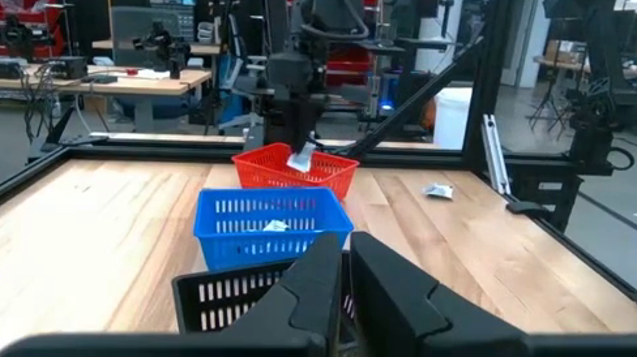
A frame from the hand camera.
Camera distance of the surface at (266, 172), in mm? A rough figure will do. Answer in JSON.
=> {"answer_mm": 572}
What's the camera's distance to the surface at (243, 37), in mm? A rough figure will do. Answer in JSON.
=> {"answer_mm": 4919}
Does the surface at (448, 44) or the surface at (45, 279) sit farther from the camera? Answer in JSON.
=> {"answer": "surface at (448, 44)"}
